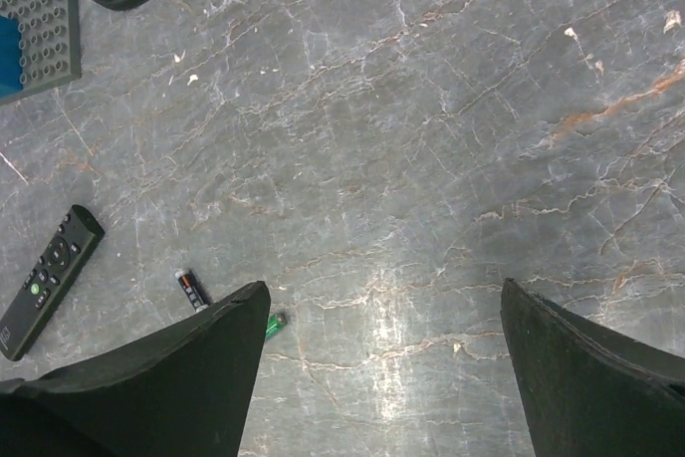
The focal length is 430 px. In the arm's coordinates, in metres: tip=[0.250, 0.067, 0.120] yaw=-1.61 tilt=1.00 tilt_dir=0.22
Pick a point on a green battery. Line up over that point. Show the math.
Green battery: at (279, 321)
Going straight down, the gripper lands at: (454, 280)
Error right in the picture ≈ -0.119 m
Error up in the picture ≈ -0.028 m
Picture right, in the arm's axes = (cos(yaw), sin(yaw)) = (cos(-1.61), sin(-1.61)) = (-0.039, -0.999)
Picture up, in the arm's axes = (-sin(yaw), cos(yaw)) = (0.999, -0.039)
Move = error right * picture right + error up * picture up = -0.119 * (-0.039, -0.999) + (-0.028) * (0.999, -0.039) = (-0.023, 0.120) m
Goal = tip + move = (0.250, 0.067) + (-0.023, 0.120) = (0.227, 0.187) m
Length of the move = sqrt((-0.023)^2 + 0.120^2) = 0.122 m
Lined up already (within 0.02 m)? 0.122 >= 0.02, so no
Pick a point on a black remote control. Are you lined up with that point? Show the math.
Black remote control: at (80, 233)
Going straight down, the gripper lands at: (454, 280)
Error right in the picture ≈ -0.307 m
Error up in the picture ≈ 0.036 m
Picture right, in the arm's axes = (cos(yaw), sin(yaw)) = (cos(-1.61), sin(-1.61)) = (-0.039, -0.999)
Picture up, in the arm's axes = (-sin(yaw), cos(yaw)) = (0.999, -0.039)
Move = error right * picture right + error up * picture up = -0.307 * (-0.039, -0.999) + 0.036 * (0.999, -0.039) = (0.048, 0.305) m
Goal = tip + move = (0.250, 0.067) + (0.048, 0.305) = (0.298, 0.372) m
Length of the move = sqrt(0.048^2 + 0.305^2) = 0.309 m
Lined up (within 0.02 m)? 0.309 >= 0.02, so no
